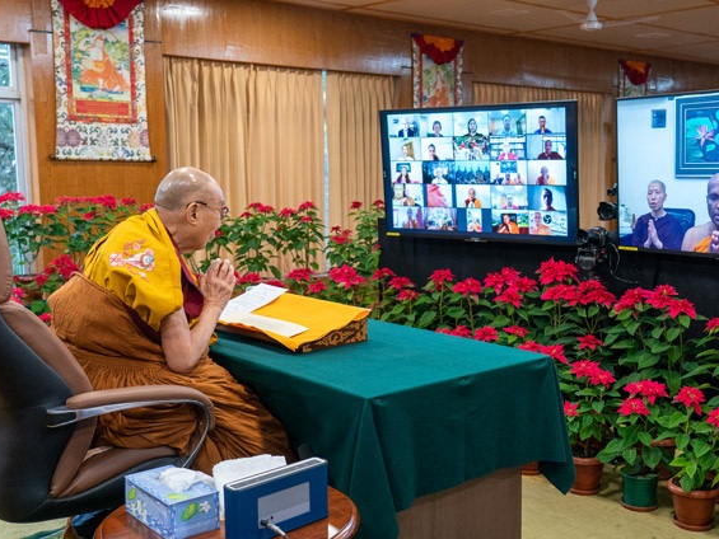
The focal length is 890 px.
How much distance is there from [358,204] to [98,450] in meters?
3.14

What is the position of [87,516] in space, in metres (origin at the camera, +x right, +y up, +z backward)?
(-0.74, -0.67, -2.44)

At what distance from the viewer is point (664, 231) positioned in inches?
137

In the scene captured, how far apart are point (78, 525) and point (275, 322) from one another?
77 centimetres

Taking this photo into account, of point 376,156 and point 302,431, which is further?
point 376,156

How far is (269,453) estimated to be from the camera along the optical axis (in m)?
2.34

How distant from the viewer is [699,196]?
3.32 meters

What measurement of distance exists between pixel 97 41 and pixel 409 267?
267 cm

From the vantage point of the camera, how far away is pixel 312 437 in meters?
2.22

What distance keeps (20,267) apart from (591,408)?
392cm

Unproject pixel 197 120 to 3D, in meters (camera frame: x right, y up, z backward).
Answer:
(-1.19, 1.10, -6.61)

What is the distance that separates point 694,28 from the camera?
8.27m

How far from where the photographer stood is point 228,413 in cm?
232

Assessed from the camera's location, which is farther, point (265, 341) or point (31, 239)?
point (31, 239)

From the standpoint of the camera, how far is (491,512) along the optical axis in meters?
2.36

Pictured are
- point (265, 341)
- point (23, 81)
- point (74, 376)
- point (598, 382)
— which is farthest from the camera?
point (23, 81)

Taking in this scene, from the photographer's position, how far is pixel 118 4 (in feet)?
19.3

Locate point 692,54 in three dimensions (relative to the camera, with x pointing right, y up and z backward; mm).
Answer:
(3872, 2507, -10122)

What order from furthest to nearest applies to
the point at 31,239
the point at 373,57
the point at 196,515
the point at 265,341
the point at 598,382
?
1. the point at 373,57
2. the point at 31,239
3. the point at 598,382
4. the point at 265,341
5. the point at 196,515

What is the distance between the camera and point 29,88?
5.74m

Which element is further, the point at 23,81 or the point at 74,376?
the point at 23,81

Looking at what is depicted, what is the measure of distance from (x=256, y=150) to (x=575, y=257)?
3668 mm

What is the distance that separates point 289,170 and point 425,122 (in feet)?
9.61
